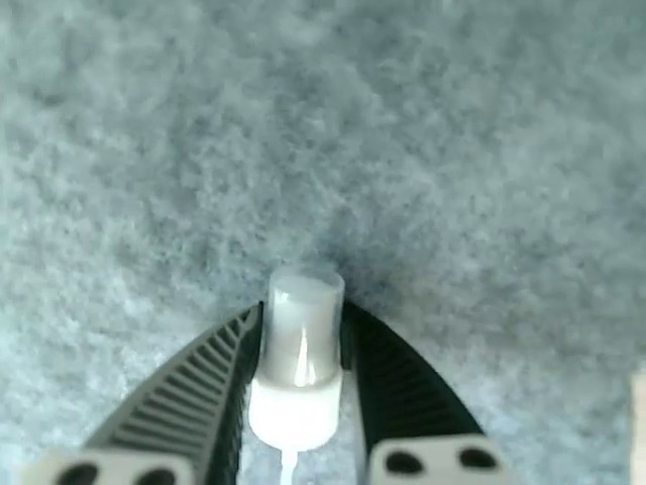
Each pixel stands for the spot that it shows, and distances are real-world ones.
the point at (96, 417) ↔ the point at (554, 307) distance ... 6 inches
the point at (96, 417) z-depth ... 6 inches
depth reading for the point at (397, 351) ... 4 inches
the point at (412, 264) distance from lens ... 5 inches
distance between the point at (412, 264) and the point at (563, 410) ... 3 inches
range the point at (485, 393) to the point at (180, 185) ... 4 inches
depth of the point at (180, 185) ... 5 inches
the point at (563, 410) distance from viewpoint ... 5 inches
